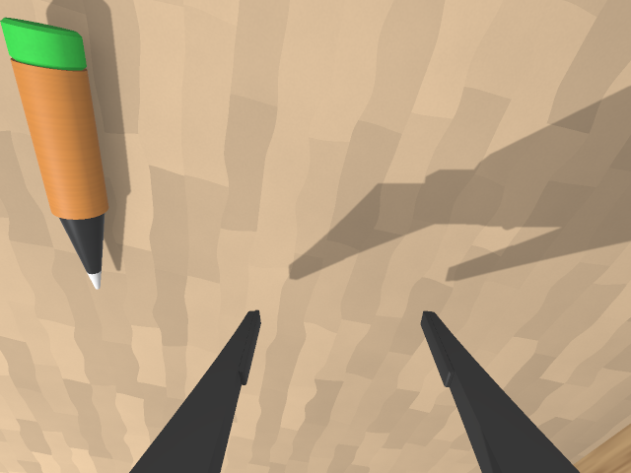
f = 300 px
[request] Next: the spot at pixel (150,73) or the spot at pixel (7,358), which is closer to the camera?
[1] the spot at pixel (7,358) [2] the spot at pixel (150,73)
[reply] 2
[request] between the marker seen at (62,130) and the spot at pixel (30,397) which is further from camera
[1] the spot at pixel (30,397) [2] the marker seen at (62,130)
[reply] 1
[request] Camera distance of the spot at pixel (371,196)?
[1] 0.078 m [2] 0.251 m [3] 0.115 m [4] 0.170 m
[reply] 3
